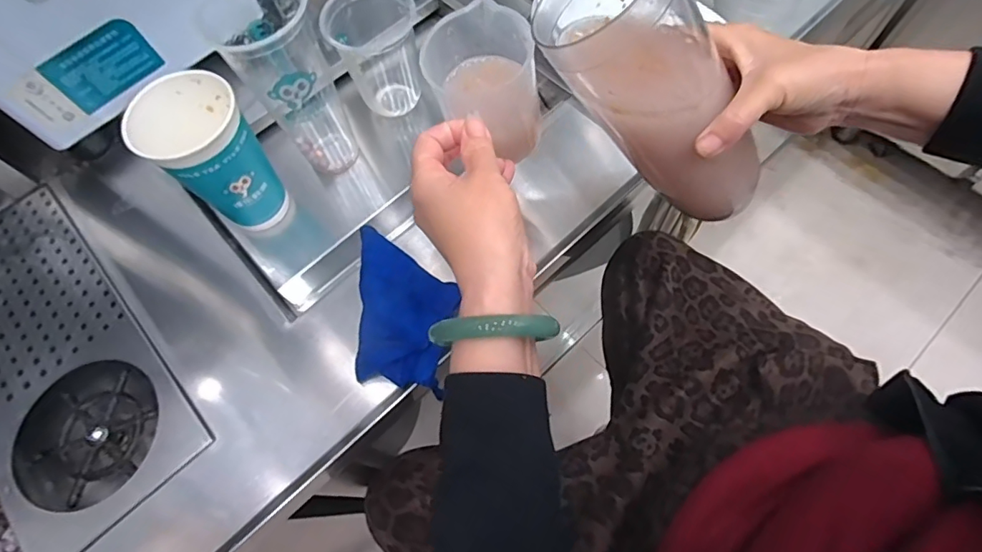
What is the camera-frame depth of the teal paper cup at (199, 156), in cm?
46.3
